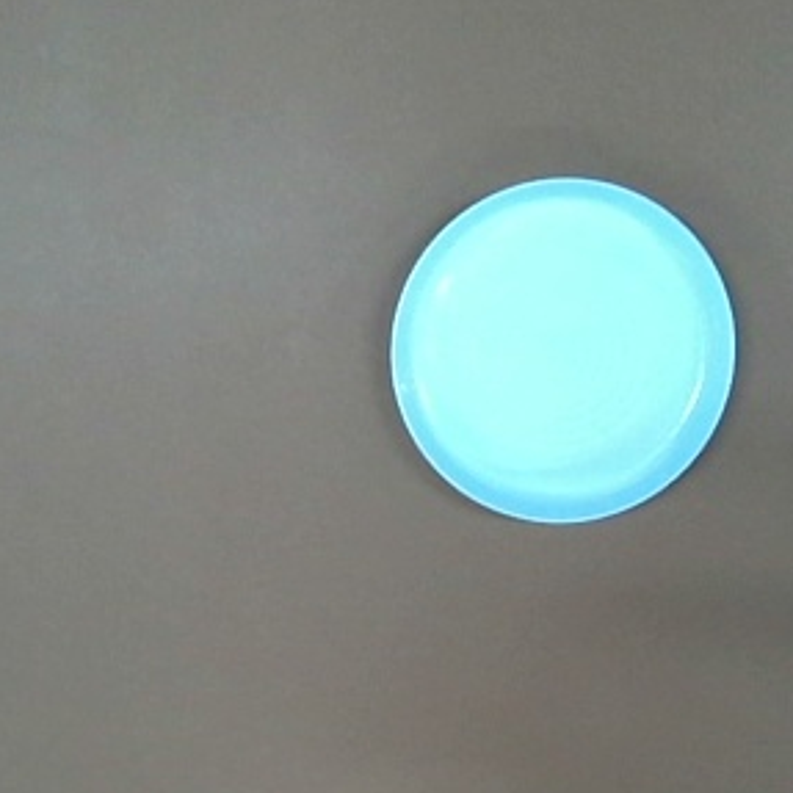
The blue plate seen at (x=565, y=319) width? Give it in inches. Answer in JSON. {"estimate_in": 7.3}
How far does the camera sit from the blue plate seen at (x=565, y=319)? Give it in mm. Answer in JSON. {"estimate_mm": 590}
